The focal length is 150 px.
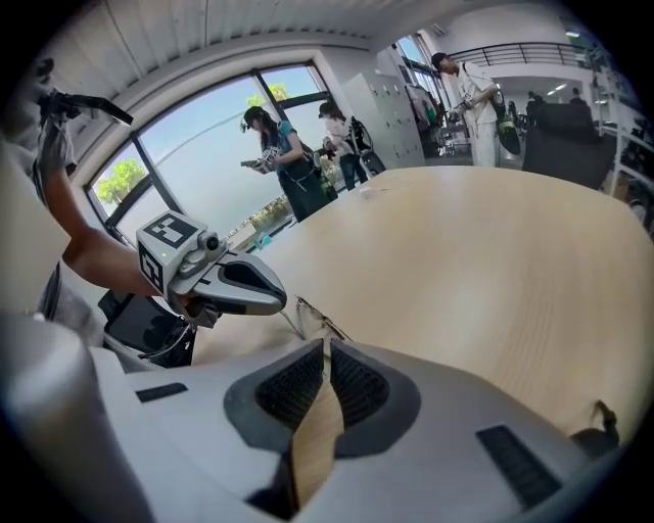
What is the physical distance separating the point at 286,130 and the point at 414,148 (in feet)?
6.68

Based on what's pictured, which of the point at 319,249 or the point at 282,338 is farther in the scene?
the point at 319,249

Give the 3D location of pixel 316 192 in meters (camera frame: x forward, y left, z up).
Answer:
(1.328, 0.105, 0.646)

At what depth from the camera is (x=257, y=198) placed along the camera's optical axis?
5.999 feet

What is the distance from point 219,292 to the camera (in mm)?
152

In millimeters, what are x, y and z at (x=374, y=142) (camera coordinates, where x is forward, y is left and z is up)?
(1808, -660, 1714)

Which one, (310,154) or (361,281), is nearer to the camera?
(361,281)

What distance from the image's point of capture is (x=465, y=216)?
0.23 m

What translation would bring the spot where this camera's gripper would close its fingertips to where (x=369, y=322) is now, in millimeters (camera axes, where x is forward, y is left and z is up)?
(73, -58, -19)

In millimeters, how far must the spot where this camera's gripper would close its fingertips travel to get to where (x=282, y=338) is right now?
136

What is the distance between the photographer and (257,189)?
1.78 m

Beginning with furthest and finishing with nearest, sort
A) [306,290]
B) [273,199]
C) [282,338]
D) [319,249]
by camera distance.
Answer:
1. [273,199]
2. [319,249]
3. [306,290]
4. [282,338]

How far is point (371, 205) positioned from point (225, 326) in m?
0.49

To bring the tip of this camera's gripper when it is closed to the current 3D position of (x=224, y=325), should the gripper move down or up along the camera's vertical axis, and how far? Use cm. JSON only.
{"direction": "down", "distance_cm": 8.5}

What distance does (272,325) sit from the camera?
0.792 ft

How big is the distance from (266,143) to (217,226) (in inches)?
46.40

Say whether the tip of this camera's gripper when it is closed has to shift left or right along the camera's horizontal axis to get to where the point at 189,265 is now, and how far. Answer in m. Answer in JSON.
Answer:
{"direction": "left", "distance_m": 0.158}

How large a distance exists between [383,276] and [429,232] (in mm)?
128

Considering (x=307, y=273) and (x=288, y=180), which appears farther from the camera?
(x=288, y=180)

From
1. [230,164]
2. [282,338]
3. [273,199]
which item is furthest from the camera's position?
[273,199]

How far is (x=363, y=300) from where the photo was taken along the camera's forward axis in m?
0.21

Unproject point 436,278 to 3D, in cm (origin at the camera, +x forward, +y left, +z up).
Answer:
(18.1, -14.5, -2.0)

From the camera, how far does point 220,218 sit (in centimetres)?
166.2

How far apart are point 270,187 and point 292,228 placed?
1.69m

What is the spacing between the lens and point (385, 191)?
46.7 centimetres

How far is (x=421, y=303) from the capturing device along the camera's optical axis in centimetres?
16.7

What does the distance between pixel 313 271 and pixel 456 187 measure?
43.1cm
